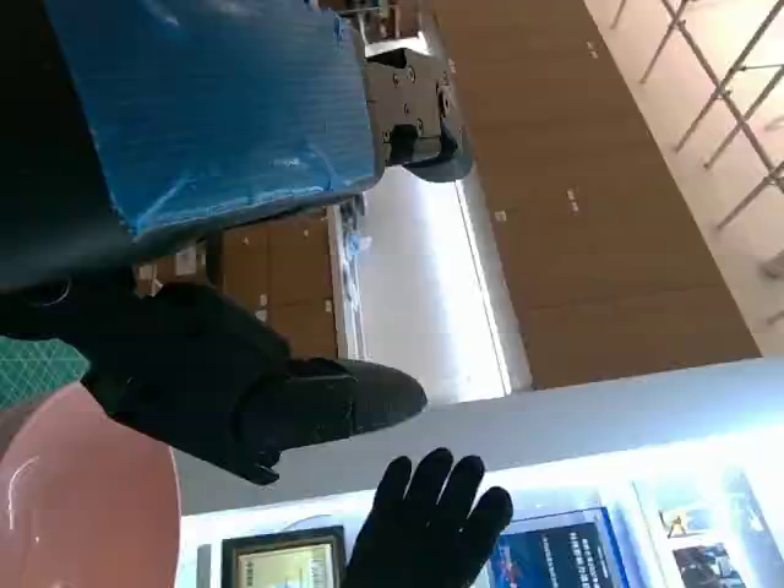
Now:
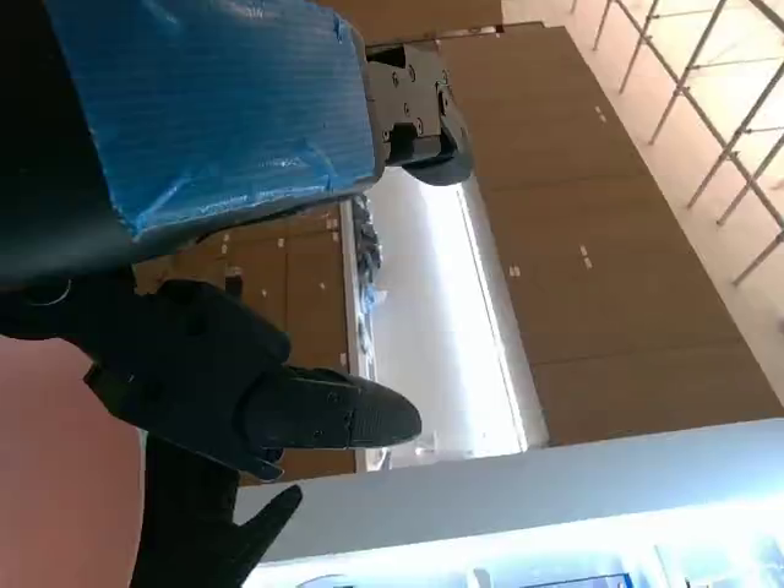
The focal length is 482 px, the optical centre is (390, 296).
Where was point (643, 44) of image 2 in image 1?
out of view
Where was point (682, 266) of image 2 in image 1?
[669, 210]
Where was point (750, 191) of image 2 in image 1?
[740, 132]
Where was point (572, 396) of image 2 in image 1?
[556, 340]
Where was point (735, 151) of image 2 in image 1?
[728, 90]
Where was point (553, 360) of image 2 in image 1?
[538, 305]
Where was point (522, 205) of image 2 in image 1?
[510, 147]
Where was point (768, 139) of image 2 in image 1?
[762, 76]
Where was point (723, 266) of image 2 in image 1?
[708, 210]
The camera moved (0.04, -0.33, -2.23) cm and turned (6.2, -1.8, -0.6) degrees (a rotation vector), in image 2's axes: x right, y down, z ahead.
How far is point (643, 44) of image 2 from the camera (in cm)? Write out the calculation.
In image 1: out of view, so can't triangulate
Depth by eye: about 310.9 cm
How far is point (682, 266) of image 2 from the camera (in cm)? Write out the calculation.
In image 1: (669, 210)
Lens distortion: small
With the camera's turn undone = (669, 210) rotated by (-6.2, 1.8, 0.6) degrees = (686, 265)
Disparity in x = 686 - 682 = 4 px, too small to triangulate
Depth by eye: about 197.9 cm
